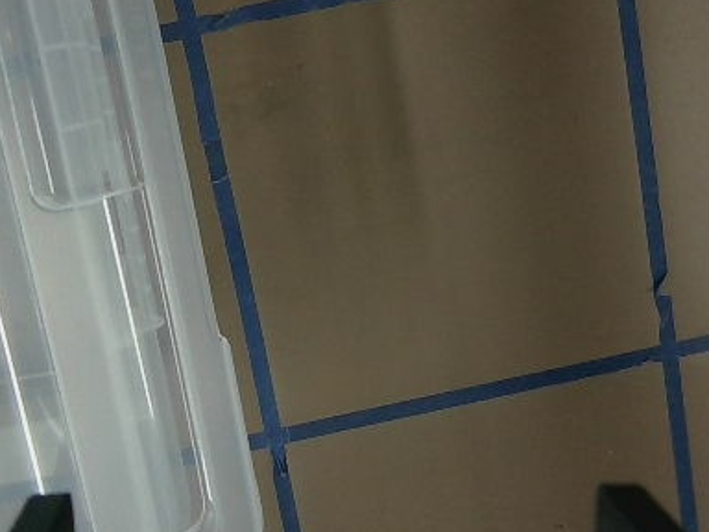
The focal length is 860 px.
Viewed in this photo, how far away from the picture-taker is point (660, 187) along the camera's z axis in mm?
507

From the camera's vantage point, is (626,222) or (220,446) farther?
(626,222)

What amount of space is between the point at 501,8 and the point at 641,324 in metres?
0.202

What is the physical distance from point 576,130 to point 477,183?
63 millimetres

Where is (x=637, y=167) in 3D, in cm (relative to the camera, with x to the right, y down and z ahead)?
(16.0, -5.7, 50.2)

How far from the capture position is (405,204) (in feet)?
1.596

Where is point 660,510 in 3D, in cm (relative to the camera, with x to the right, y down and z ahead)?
(4.7, 3.8, 14.2)

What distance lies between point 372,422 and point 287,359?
0.209 feet

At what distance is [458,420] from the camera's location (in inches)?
20.58

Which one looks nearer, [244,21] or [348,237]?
[244,21]

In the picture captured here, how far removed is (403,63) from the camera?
46.7 cm

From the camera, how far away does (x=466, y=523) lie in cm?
54.0

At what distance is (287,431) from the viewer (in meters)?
0.508

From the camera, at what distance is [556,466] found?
540mm

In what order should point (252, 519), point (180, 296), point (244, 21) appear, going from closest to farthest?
point (180, 296), point (252, 519), point (244, 21)

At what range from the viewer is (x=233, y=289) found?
0.482 m

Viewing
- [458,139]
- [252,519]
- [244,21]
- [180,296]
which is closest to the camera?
[180,296]

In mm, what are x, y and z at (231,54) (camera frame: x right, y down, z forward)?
(-66, -114, 451)

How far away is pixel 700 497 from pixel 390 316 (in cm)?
22.7

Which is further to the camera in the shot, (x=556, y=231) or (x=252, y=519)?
(x=556, y=231)

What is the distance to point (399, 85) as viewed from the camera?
47.0 cm

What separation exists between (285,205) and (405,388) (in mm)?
130

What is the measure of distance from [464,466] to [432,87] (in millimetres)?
225
